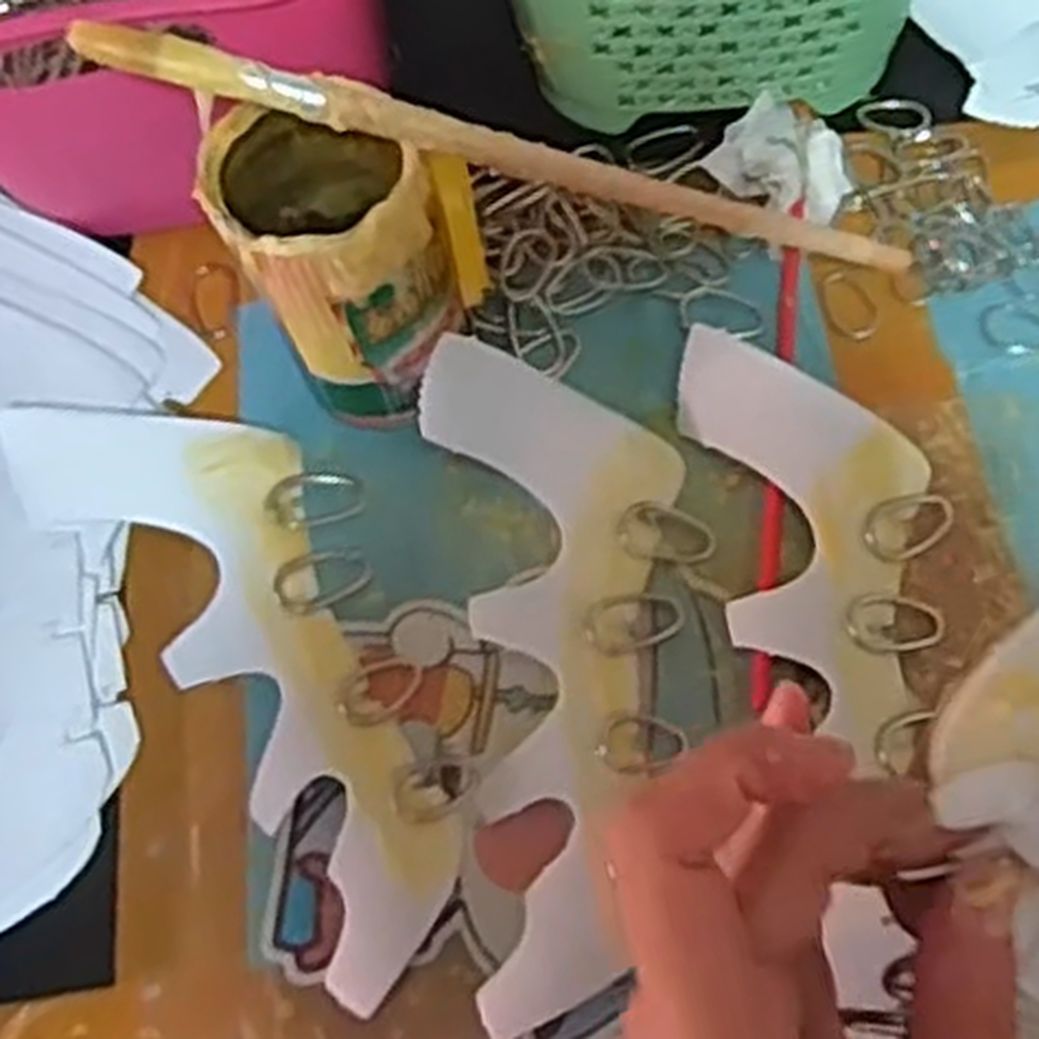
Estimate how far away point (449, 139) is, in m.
0.413
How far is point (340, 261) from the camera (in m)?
0.426
